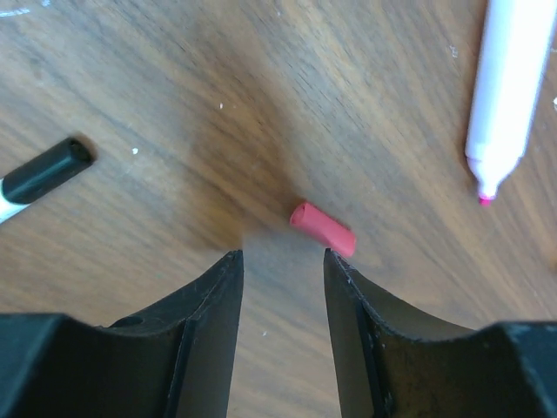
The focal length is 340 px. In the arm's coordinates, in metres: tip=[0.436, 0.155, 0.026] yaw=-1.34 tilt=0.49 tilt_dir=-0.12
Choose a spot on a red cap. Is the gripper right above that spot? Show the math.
Red cap: pixel (306, 218)
Going straight down, the gripper lands at: (278, 243)
Gap right in the image: about 0.012 m
Gap up in the image: about 0.015 m
Image right, in the arm's axes = (cos(yaw), sin(yaw)) = (cos(-1.34), sin(-1.34)) = (0.229, -0.973)
Image up, in the arm's axes = (-sin(yaw), cos(yaw)) = (0.973, 0.229)
Move = gap right * image right + gap up * image up = 0.012 * (0.229, -0.973) + 0.015 * (0.973, 0.229) = (0.017, -0.008) m
New position = tip + move = (0.436, 0.155) + (0.017, -0.008) = (0.453, 0.147) m
Length of the move = sqrt(0.017^2 + (-0.008)^2) = 0.019 m
Lined up (within 0.02 m)? 0.019 < 0.02, so yes
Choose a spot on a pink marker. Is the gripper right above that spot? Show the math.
Pink marker: pixel (517, 38)
Going straight down, the gripper lands at: (278, 243)
Gap right in the image: about 0.086 m
Gap up in the image: about 0.086 m
Image right, in the arm's axes = (cos(yaw), sin(yaw)) = (cos(-1.34), sin(-1.34)) = (0.229, -0.973)
Image up, in the arm's axes = (-sin(yaw), cos(yaw)) = (0.973, 0.229)
Move = gap right * image right + gap up * image up = 0.086 * (0.229, -0.973) + 0.086 * (0.973, 0.229) = (0.103, -0.064) m
New position = tip + move = (0.436, 0.155) + (0.103, -0.064) = (0.539, 0.091) m
Length of the move = sqrt(0.103^2 + (-0.064)^2) = 0.121 m
Lined up (within 0.02 m)? 0.121 >= 0.02, so no
